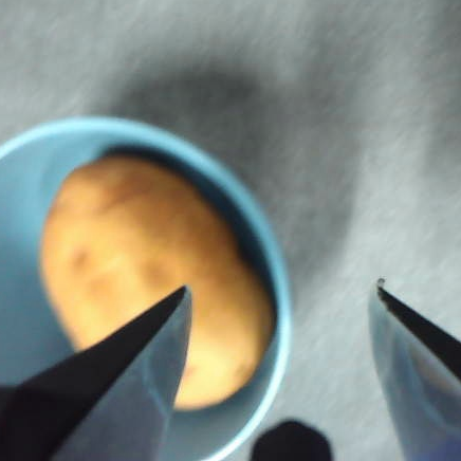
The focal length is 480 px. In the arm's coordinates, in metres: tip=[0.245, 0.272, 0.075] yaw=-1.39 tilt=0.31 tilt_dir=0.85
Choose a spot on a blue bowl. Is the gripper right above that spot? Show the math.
Blue bowl: at (3, 334)
Spot straight below the gripper: (315, 246)
Error right in the image ≈ -0.109 m
Error up in the image ≈ -0.029 m
Image right, in the arm's axes = (cos(yaw), sin(yaw)) = (cos(-1.39), sin(-1.39)) = (0.180, -0.984)
Image up, in the arm's axes = (-sin(yaw), cos(yaw)) = (0.984, 0.180)
Move = error right × image right + error up × image up = -0.109 × (0.180, -0.984) + (-0.029) × (0.984, 0.180) = (-0.048, 0.102) m
Target = tip + move = (0.245, 0.272) + (-0.048, 0.102) = (0.197, 0.374) m
Distance to move = √((-0.048)² + 0.102²) = 0.113 m
Lined up (within 0.02 m)? 0.113 ≥ 0.02, so no
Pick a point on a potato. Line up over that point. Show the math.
Potato: at (132, 234)
Spot straight below the gripper: (315, 246)
Error right in the image ≈ -0.051 m
Error up in the image ≈ 0.013 m
Image right, in the arm's axes = (cos(yaw), sin(yaw)) = (cos(-1.39), sin(-1.39)) = (0.180, -0.984)
Image up, in the arm's axes = (-sin(yaw), cos(yaw)) = (0.984, 0.180)
Move = error right × image right + error up × image up = -0.051 × (0.180, -0.984) + 0.013 × (0.984, 0.180) = (0.004, 0.053) m
Target = tip + move = (0.245, 0.272) + (0.004, 0.053) = (0.249, 0.325) m
Distance to move = √(0.004² + 0.053²) = 0.053 m
Lined up to begin with (within 0.02 m)? 0.053 ≥ 0.02, so no
